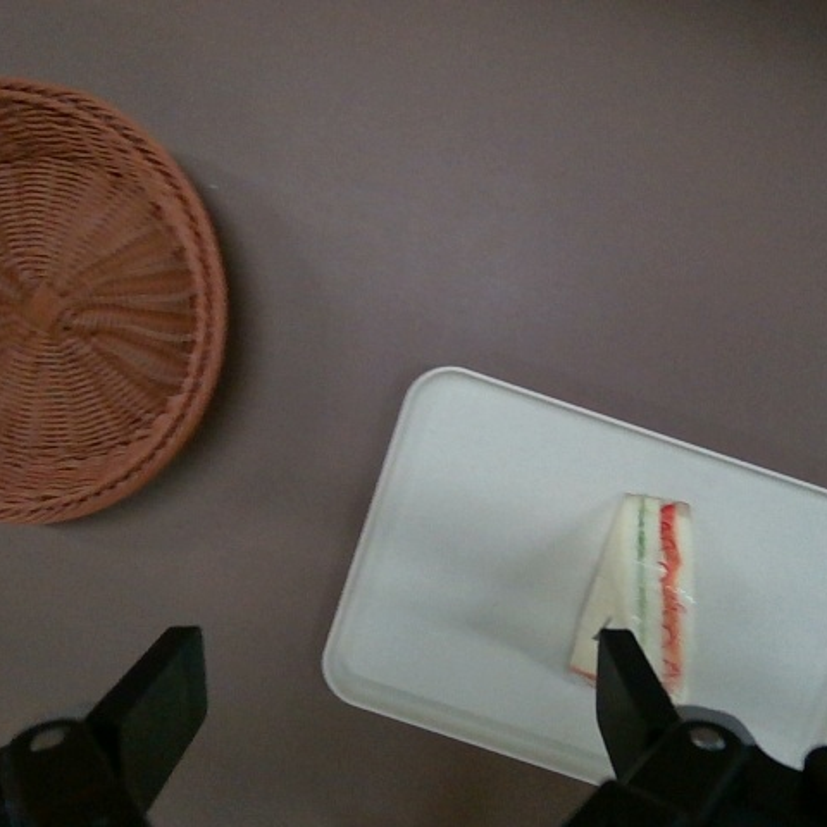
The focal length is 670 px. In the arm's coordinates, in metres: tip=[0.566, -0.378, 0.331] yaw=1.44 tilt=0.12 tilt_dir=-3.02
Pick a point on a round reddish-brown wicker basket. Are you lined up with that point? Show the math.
Round reddish-brown wicker basket: at (62, 279)
Where the gripper would land: (451, 472)
Gap right in the image ~ -0.276 m
Gap up in the image ~ 0.144 m
Image right, in the arm's axes = (cos(yaw), sin(yaw)) = (cos(1.44), sin(1.44)) = (0.130, 0.991)
Image up, in the arm's axes = (-sin(yaw), cos(yaw)) = (-0.991, 0.130)
Move = gap right * image right + gap up * image up = -0.276 * (0.130, 0.991) + 0.144 * (-0.991, 0.130) = (-0.179, -0.255) m
Goal = tip + move = (0.566, -0.378) + (-0.179, -0.255) = (0.387, -0.633) m
Distance to move = sqrt((-0.179)**2 + (-0.255)**2) = 0.312 m
Lined up (within 0.02 m)? 0.312 >= 0.02, so no
